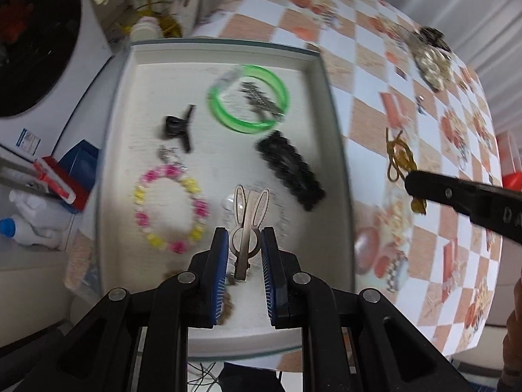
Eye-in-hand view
In image coordinates, must the black beaded clip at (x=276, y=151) move up or down to reach the white tray at (x=165, y=75)?
Answer:
up
The white tray at (x=165, y=75) is where the black beaded clip has to end up. Which way does it move, left or right?
Answer:
left
